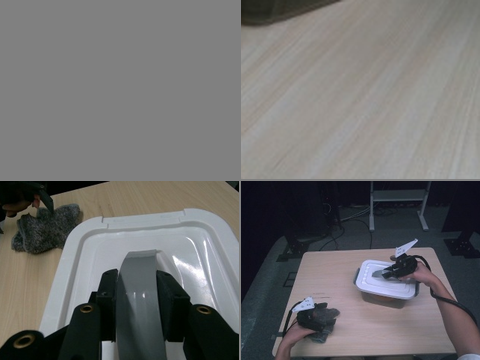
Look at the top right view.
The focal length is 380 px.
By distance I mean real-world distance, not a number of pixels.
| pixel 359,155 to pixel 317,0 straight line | 135mm |
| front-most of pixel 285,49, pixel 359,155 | pixel 359,155 |
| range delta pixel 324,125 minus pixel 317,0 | -74mm |
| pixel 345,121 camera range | 225mm |
